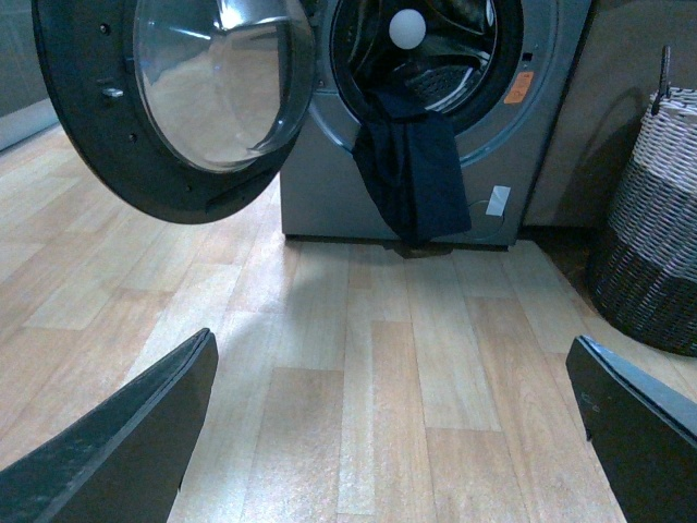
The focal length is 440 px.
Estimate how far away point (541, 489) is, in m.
0.633
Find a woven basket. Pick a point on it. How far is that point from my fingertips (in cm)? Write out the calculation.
Where the fingertips would meet: pixel (392, 346), depth ≈ 10.2 cm
Woven basket: pixel (643, 264), depth ≈ 88.9 cm
Forward = object depth - fingertip depth = 88.9 - 10.2 = 78.7 cm
Right of the fingertips ≈ 59.8 cm
Down from the fingertips ≈ -2.6 cm
Total distance = sqrt(forward^2 + right^2 + down^2) = sqrt(78.7^2 + 59.8^2 + (-2.6)^2) = 98.9 cm
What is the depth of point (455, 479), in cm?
64.2
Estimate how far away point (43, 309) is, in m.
0.885
